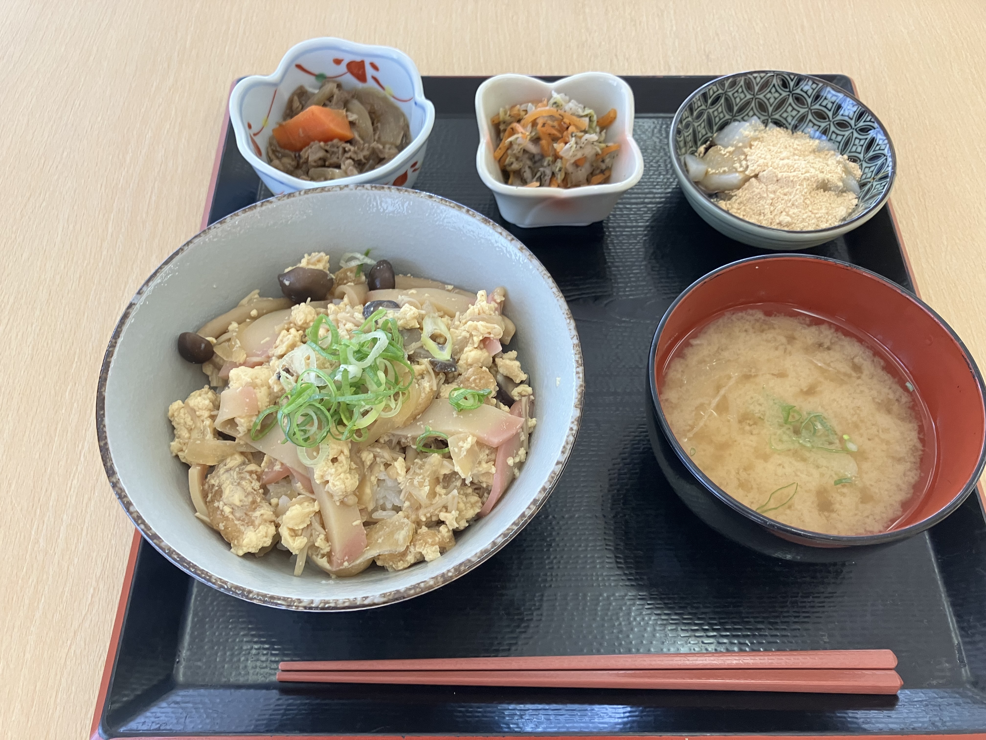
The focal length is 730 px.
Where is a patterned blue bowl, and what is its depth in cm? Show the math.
Location: (793, 115)
Edges: (672, 123), (895, 167)
Size in the image = sqrt((895 - 672)^2 + (167 - 123)^2) = 227 px
True size ≈ 10.7 cm
Depth = focal length * true size / size in the image = 730 * 10.7 / 227 = 34.4 cm
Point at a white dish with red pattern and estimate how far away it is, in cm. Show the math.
Location: (348, 73)
Edges: (230, 112), (429, 101)
Size in the image = sqrt((429 - 230)^2 + (112 - 101)^2) = 199 px
True size ≈ 9.4 cm
Depth = focal length * true size / size in the image = 730 * 9.4 / 199 = 34.5 cm
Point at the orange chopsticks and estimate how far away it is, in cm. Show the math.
Location: (627, 670)
Edges: (277, 675), (893, 670)
Size in the image = sqrt((893 - 277)^2 + (675 - 670)^2) = 616 px
True size ≈ 21.0 cm
Depth = focal length * true size / size in the image = 730 * 21.0 / 616 = 24.9 cm
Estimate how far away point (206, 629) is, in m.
0.264
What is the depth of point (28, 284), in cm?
35.4
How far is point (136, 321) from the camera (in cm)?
25.4
